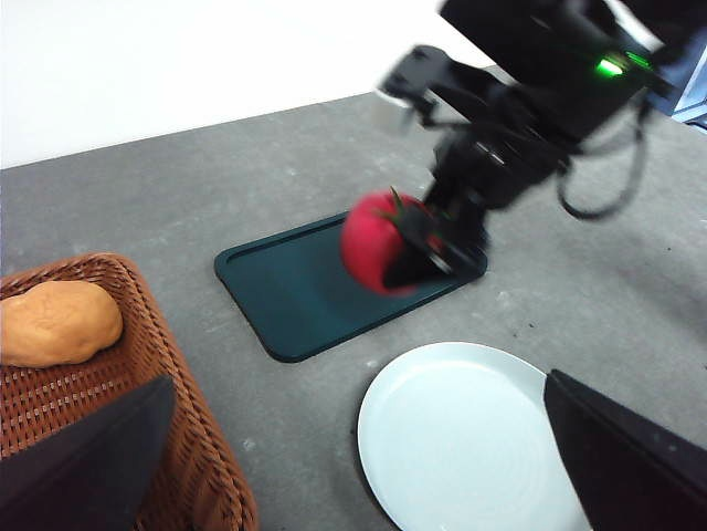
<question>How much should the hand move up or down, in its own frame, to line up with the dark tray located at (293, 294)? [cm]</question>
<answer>The up/down move of the end effector in its own frame that lines it up with the dark tray located at (293, 294) is 13.2 centimeters down.</answer>
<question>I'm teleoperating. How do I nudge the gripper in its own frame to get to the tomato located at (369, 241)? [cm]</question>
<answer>The TCP reaches the tomato located at (369, 241) after a tool-frame translation of 0.5 centimeters right, 4.9 centimeters down and 27.1 centimeters forward.</answer>
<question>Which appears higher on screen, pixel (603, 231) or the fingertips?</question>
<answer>Pixel (603, 231) is higher in the photo.</answer>
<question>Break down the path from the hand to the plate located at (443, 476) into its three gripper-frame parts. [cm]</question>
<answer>Shift 6.0 centimeters right, 20.8 centimeters down and 19.3 centimeters forward.</answer>
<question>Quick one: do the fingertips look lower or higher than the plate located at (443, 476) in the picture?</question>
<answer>In the picture, the fingertips appear higher than the plate located at (443, 476).</answer>
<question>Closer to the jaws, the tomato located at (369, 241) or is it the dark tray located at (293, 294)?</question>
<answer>The tomato is the closer one.</answer>
